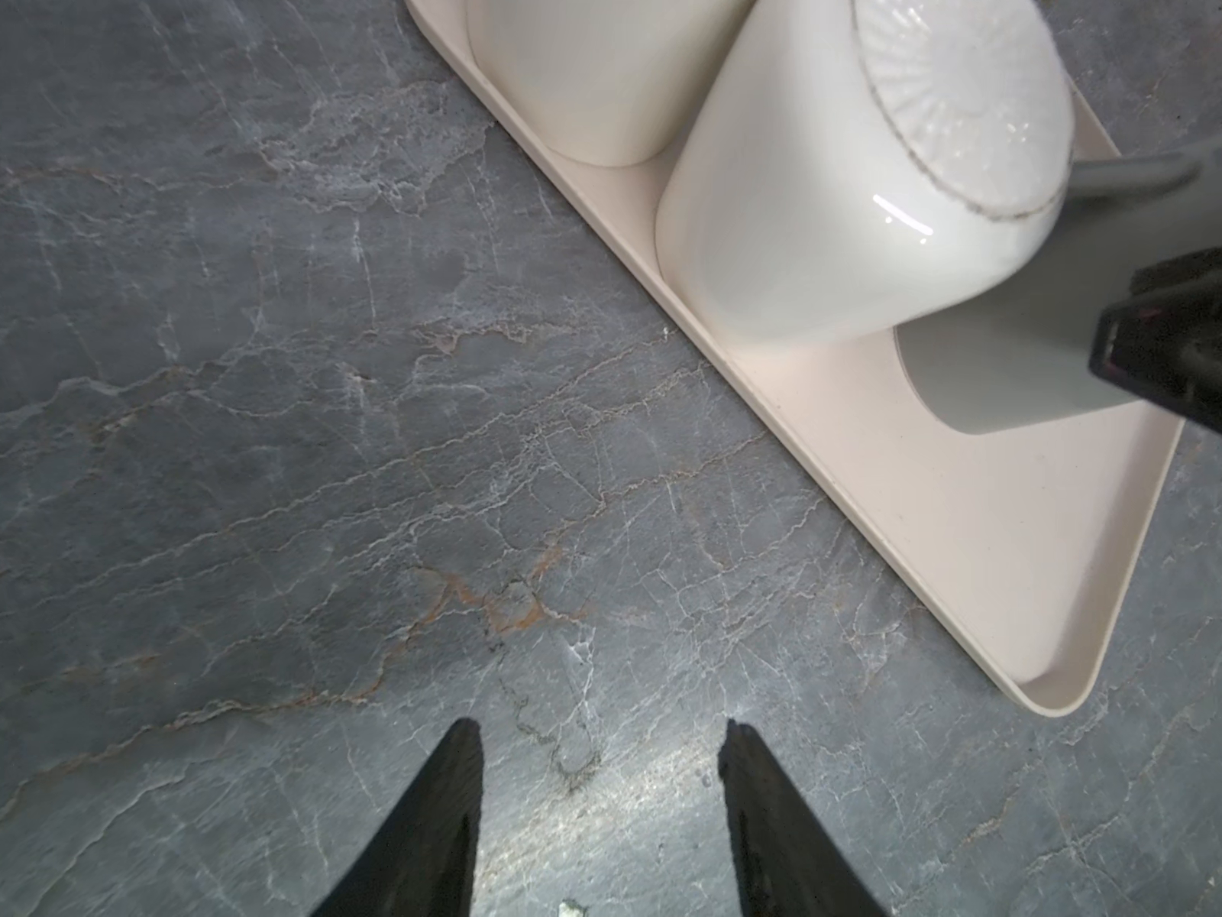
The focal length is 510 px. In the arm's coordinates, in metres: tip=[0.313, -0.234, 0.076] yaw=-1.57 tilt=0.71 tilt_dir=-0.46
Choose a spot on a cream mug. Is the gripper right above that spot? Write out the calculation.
Cream mug: at (862, 196)
Spot straight below the gripper: (525, 665)
Gap right in the image ≈ 0.052 m
Gap up in the image ≈ 0.104 m
Image right, in the arm's axes = (cos(yaw), sin(yaw)) = (cos(-1.57), sin(-1.57)) = (0.001, -1.000)
Image up, in the arm's axes = (-sin(yaw), cos(yaw)) = (1.000, 0.001)
Move = gap right × image right + gap up × image up = 0.052 × (0.001, -1.000) + 0.104 × (1.000, 0.001) = (0.104, -0.052) m
New position = tip + move = (0.313, -0.234) + (0.104, -0.052) = (0.417, -0.286) m
Length of the move = √(0.104² + (-0.052)²) = 0.116 m
Lined up (within 0.02 m)? 0.116 ≥ 0.02, so no
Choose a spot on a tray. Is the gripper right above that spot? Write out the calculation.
Tray: at (1005, 520)
Spot straight below the gripper: (525, 665)
Gap right in the image ≈ 0.215 m
Gap up in the image ≈ 0.043 m
Image right, in the arm's axes = (cos(yaw), sin(yaw)) = (cos(-1.57), sin(-1.57)) = (0.001, -1.000)
Image up, in the arm's axes = (-sin(yaw), cos(yaw)) = (1.000, 0.001)
Move = gap right × image right + gap up × image up = 0.215 × (0.001, -1.000) + 0.043 × (1.000, 0.001) = (0.043, -0.215) m
New position = tip + move = (0.313, -0.234) + (0.043, -0.215) = (0.356, -0.449) m
Length of the move = √(0.043² + (-0.215)²) = 0.219 m
Lined up (within 0.02 m)? 0.219 ≥ 0.02, so no
